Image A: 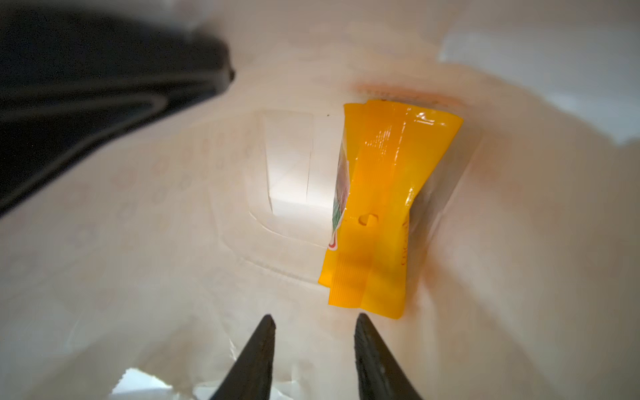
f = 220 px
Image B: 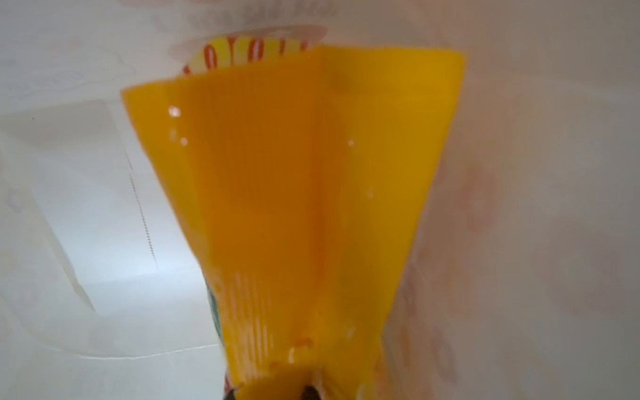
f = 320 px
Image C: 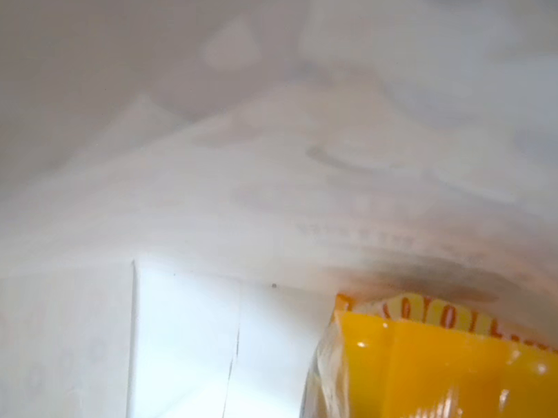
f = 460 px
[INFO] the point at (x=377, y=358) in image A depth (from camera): 68 mm
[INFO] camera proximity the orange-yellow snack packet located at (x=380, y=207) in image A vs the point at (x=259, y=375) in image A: the point at (x=259, y=375) in image A
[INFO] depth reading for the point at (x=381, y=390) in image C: 99 mm
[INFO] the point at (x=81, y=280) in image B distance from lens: 209 mm
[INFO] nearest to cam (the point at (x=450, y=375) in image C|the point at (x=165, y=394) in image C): the point at (x=450, y=375) in image C
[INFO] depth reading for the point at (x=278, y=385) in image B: 84 mm
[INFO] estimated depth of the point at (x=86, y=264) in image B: 206 mm
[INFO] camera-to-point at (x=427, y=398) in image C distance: 100 mm
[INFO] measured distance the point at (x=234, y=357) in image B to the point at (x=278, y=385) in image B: 15 mm
